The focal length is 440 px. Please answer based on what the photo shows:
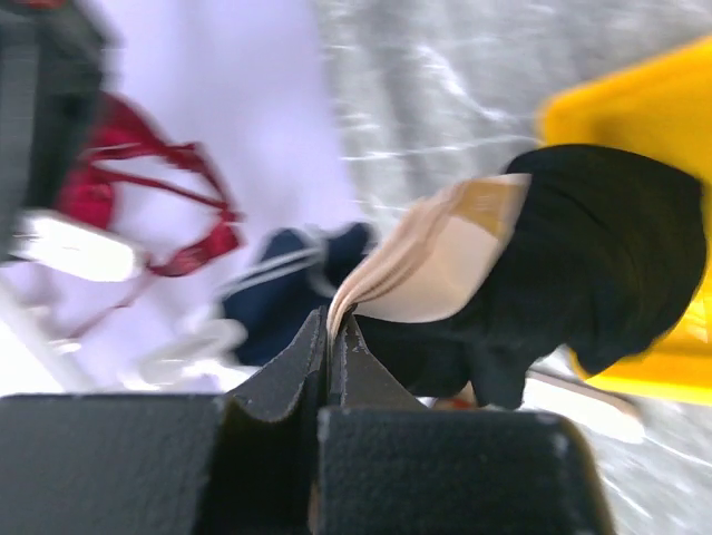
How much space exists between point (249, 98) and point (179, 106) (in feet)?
0.326

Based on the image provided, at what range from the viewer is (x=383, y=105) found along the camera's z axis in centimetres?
60.0

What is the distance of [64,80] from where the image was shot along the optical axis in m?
0.144

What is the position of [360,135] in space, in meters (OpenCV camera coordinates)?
(0.007, -0.196, 0.648)

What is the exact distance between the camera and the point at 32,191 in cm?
14.7

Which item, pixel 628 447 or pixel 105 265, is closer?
pixel 105 265

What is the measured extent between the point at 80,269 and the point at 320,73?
0.613m

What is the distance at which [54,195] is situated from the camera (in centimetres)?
15.7

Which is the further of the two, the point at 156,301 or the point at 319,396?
the point at 156,301

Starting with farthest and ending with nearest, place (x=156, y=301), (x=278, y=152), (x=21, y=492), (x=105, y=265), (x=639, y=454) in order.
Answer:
(x=278, y=152) → (x=156, y=301) → (x=639, y=454) → (x=105, y=265) → (x=21, y=492)

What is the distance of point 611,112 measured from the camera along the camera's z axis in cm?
37.1

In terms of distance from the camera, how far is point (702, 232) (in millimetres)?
309

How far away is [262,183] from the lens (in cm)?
61.5

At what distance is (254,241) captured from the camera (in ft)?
1.968

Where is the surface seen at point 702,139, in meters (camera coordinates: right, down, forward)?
(0.268, -0.099, 0.335)

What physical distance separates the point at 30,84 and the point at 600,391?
492 millimetres

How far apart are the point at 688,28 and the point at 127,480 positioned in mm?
452
